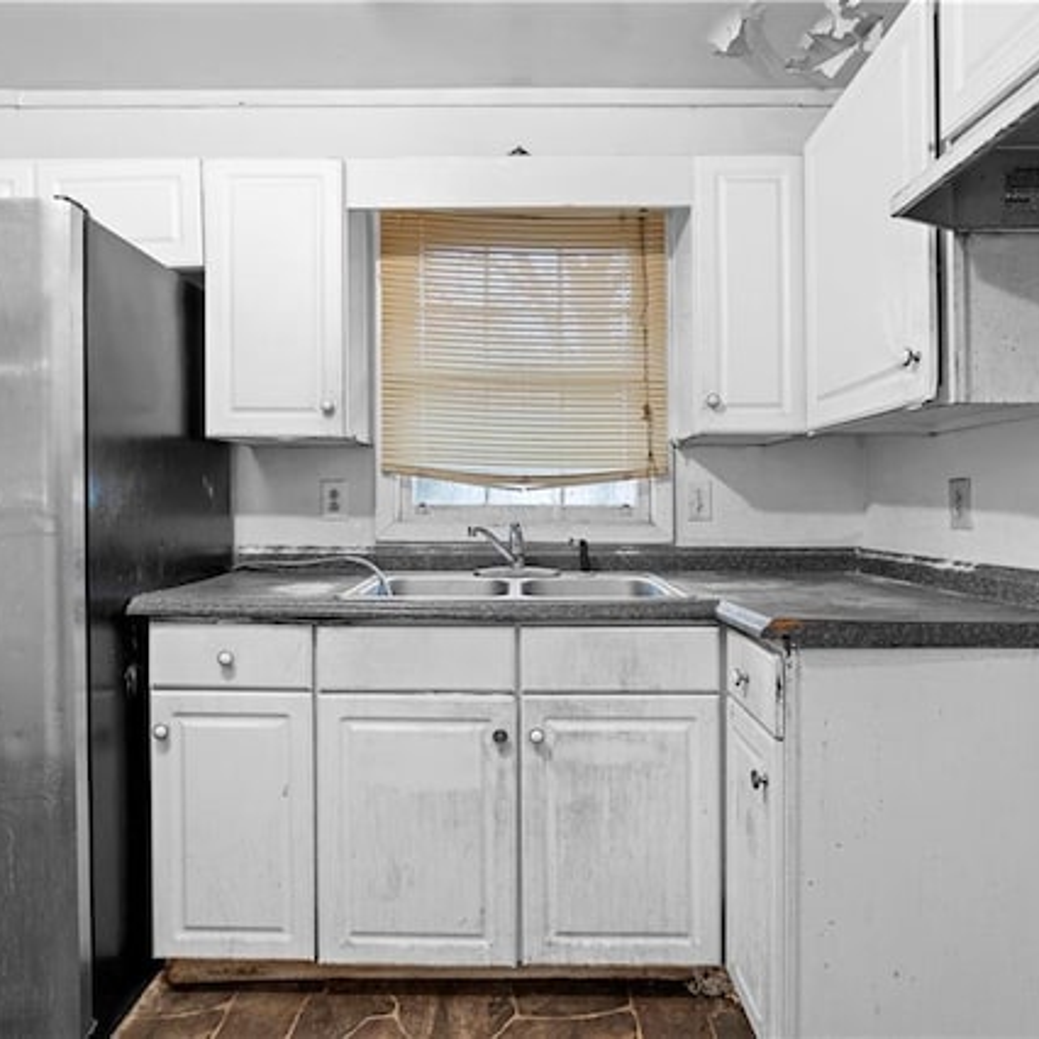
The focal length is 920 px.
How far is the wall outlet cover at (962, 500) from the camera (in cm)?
207.2
